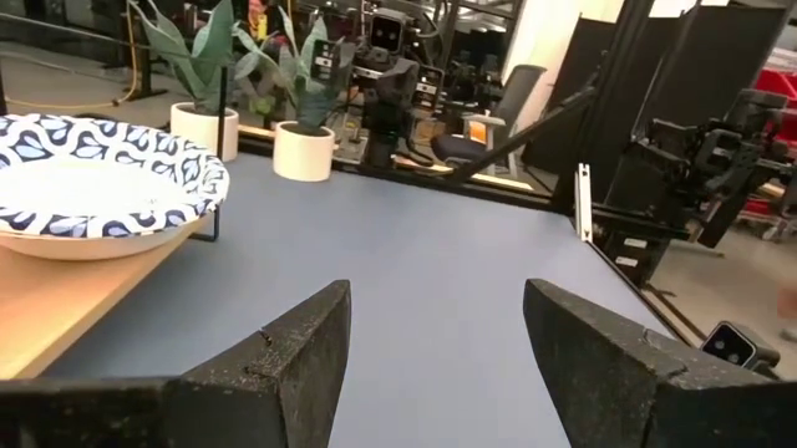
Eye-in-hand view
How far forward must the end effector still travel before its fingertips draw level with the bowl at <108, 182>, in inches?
About 9.6 inches.

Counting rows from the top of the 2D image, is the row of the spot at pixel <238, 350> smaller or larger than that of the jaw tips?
The row number is larger for the spot at pixel <238, 350>.

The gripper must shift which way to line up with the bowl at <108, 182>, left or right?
Should be left.

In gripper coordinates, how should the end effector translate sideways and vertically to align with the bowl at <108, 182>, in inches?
It's 10.5 inches left and 1.0 inches down in the gripper's frame.

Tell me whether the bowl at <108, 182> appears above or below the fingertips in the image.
The bowl at <108, 182> appears above the fingertips in the image.

